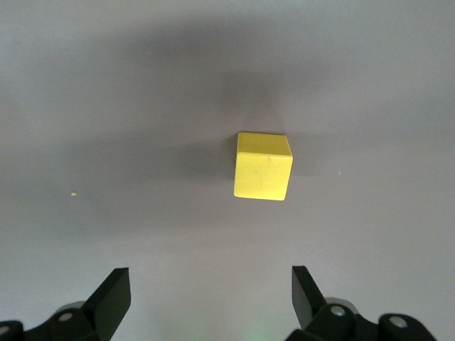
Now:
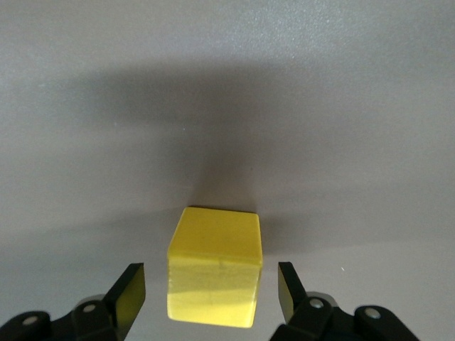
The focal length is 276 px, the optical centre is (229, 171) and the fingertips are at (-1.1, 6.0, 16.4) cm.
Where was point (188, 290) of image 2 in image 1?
[248, 176]
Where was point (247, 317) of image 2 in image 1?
[282, 193]
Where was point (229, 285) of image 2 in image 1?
[273, 173]
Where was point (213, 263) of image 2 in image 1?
[264, 158]
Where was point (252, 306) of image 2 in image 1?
[285, 186]
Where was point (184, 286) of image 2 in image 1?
[246, 174]
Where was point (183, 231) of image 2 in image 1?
[243, 143]
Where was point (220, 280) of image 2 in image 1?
[267, 169]
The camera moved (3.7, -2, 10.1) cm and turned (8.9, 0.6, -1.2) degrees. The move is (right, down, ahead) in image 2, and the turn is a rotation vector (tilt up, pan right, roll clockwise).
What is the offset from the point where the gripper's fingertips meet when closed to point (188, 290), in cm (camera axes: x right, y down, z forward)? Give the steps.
In image 1: (248, 176)
Lens distortion: small
Corrected for the turn = (248, 176) rotated by (-8.9, -0.6, 1.2) degrees = (245, 220)
Parallax in y = 220 - 290 = -70 px
Pixels from centre = 220 - 171 = 49 px
Depth = (focal length * move down - pixels from centre * move ahead) / parallax = (276 * (-2) - 49 * 10.1) / (-70) = (-552 - 494.9) / (-70) = -1046.9 / (-70) = 15.0 cm
Right of the camera = (x - centre x) * depth / focal length = (188 - 229) * 15.0 / 276 = -2.2 cm
Down from the camera = (y - centre y) * depth / focal length = (290 - 171) * 15.0 / 276 = 6.5 cm
Offset = (right, down, depth) - fingertips = (-2.2, 6.5, 15.0) - (-1.1, 6.0, 16.4) = (-1.1, 0.5, -1.4) cm
Between the fingers? yes
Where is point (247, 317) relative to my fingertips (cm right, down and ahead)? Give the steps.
In image 1: (282, 193)
Lens distortion: small
Corrected for the turn = (282, 193) rotated by (-8.9, -0.6, 1.2) degrees = (279, 238)
Parallax in y = 238 - 317 = -79 px
Pixels from centre = 238 - 171 = 67 px
Depth = (focal length * move down - pixels from centre * move ahead) / parallax = (276 * (-2) - 67 * 10.1) / (-79) = (-552 - 676.7) / (-79) = -1228.7 / (-79) = 15.6 cm
Right of the camera: about 1.1 cm
Down from the camera: about 8.4 cm
Offset = (right, down, depth) - fingertips = (1.1, 8.4, 15.6) - (-1.1, 6.0, 16.4) = (2.2, 2.4, -0.8) cm
Between the fingers? no
